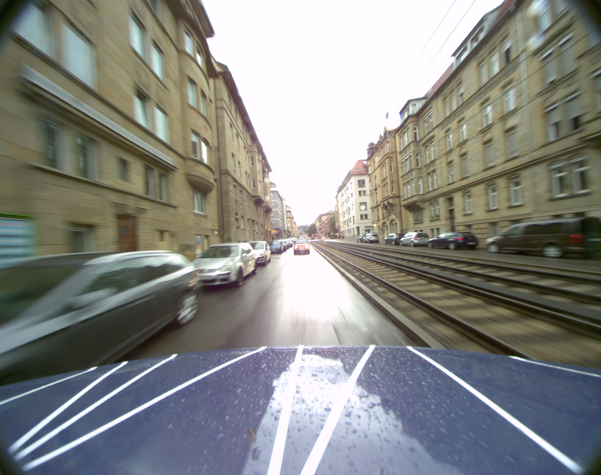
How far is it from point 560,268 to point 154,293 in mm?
12633

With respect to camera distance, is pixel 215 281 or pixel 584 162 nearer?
pixel 215 281

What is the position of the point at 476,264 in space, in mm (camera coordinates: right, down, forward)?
(7752, 1084, 9359)

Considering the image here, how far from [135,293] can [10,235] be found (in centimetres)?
474

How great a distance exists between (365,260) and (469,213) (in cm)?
1516

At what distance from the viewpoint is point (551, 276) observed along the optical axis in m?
6.48

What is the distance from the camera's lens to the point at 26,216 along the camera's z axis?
5146 mm

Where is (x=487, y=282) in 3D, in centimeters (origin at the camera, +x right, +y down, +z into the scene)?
(543, 124, 618)

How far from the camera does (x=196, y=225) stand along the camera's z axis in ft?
44.7

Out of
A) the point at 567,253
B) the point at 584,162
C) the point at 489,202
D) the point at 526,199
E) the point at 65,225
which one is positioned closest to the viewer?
the point at 65,225

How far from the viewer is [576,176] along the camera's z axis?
41.2ft

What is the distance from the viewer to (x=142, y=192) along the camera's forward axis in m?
9.15

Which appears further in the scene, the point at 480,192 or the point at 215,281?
the point at 480,192

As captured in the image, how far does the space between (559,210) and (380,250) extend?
1113 cm

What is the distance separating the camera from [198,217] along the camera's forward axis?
13863 millimetres

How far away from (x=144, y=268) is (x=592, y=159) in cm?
2077

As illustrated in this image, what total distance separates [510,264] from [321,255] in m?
11.4

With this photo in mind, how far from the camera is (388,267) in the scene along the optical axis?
962cm

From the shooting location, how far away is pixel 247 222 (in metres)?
26.0

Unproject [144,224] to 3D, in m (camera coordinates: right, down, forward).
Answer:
(-6.69, -0.67, 8.99)

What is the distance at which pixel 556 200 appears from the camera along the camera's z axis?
13274 millimetres

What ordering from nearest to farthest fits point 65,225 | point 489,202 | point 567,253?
point 65,225, point 567,253, point 489,202
